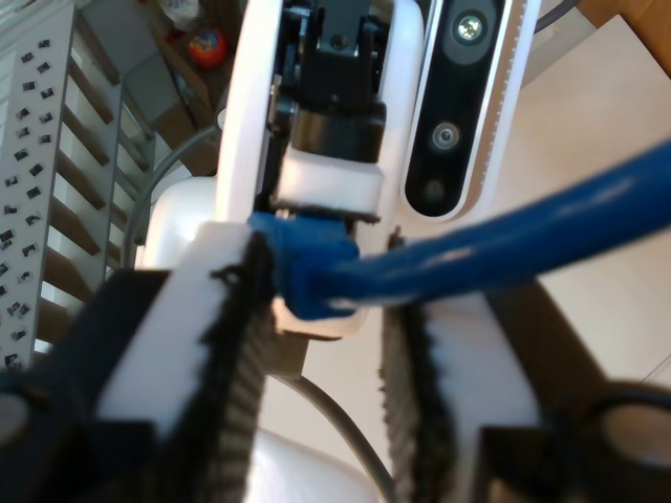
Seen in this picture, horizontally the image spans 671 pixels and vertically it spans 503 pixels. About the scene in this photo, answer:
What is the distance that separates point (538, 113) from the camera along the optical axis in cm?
167.1

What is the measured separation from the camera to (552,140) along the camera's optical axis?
1.67 metres

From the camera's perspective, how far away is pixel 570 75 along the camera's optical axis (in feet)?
5.50

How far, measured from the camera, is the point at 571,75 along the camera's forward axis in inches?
66.02

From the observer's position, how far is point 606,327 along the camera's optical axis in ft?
4.79

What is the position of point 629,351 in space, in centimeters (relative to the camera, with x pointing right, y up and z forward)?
(64.8, -23.2, 145.7)

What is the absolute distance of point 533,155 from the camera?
5.486 feet

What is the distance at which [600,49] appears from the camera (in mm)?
1678

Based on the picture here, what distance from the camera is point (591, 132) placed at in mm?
1683

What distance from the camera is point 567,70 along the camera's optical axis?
1.68 m
